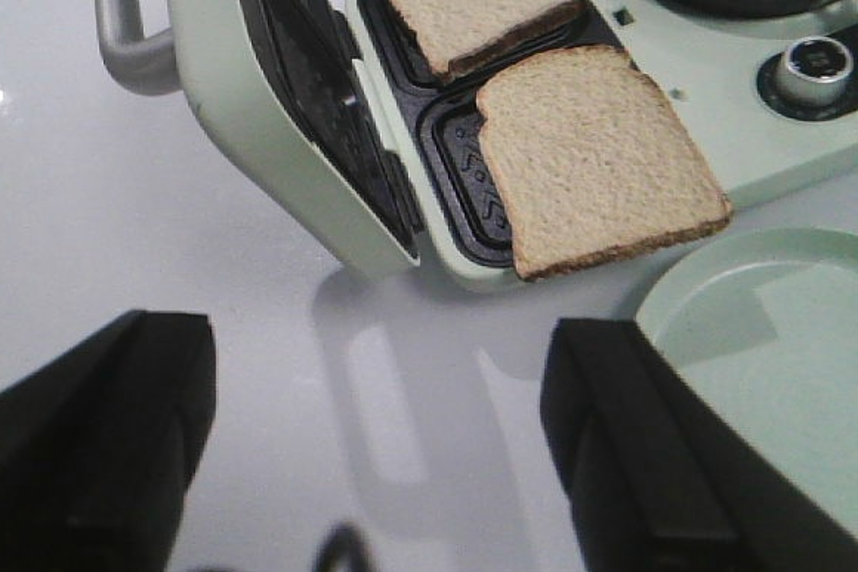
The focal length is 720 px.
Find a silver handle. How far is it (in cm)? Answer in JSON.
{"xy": [139, 62], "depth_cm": 28.4}
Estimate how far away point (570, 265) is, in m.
0.363
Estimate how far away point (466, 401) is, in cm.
41.1
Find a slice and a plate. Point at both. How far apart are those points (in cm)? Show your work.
Slice: pixel (599, 170), depth ≈ 38.3 cm
Plate: pixel (750, 317), depth ≈ 39.2 cm
Offset across the image ≈ 11.4 cm
Depth offset = 39.2 - 38.3 = 0.9 cm
Distance = √(offset across the image² + depth offset²) = √(11.4² + 0.9²) = 11.4 cm
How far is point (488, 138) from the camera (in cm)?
41.1
